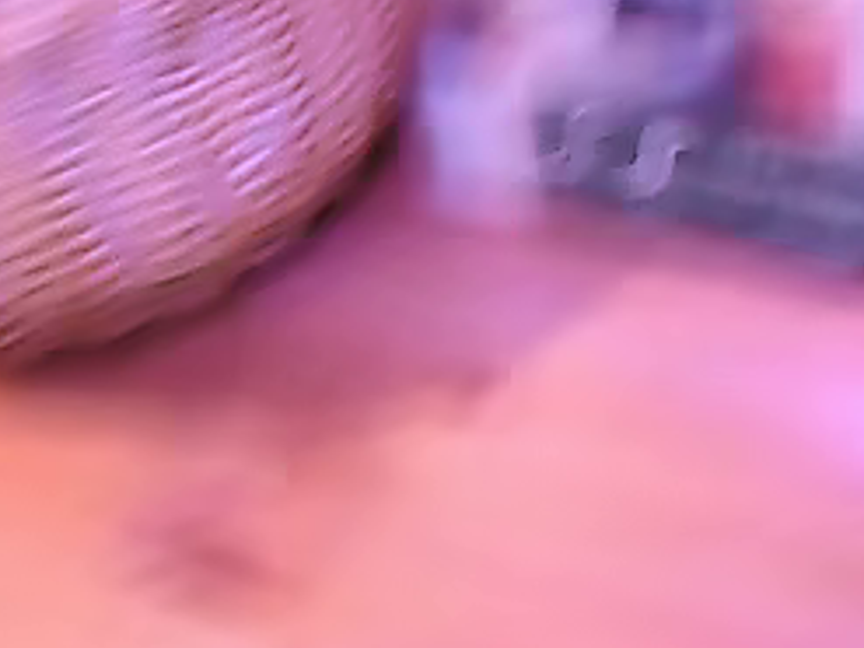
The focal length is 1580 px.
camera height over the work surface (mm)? 313 millimetres.
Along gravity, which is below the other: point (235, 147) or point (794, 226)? Point (794, 226).
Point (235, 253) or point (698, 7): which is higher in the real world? Point (698, 7).
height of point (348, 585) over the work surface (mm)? 0 millimetres.
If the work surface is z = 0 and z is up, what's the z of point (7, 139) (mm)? 85 millimetres.
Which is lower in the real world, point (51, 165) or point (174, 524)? Point (174, 524).
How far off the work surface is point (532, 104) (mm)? 40 millimetres.
